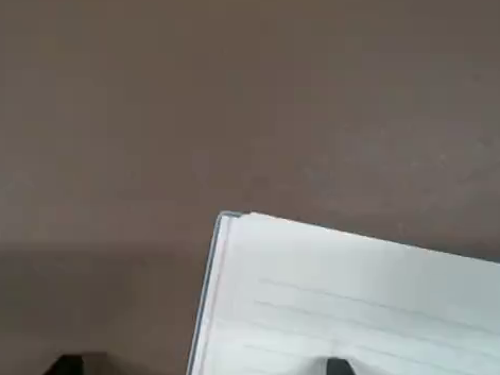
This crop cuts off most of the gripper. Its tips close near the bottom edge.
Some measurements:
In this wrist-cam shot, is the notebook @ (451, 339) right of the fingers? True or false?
True
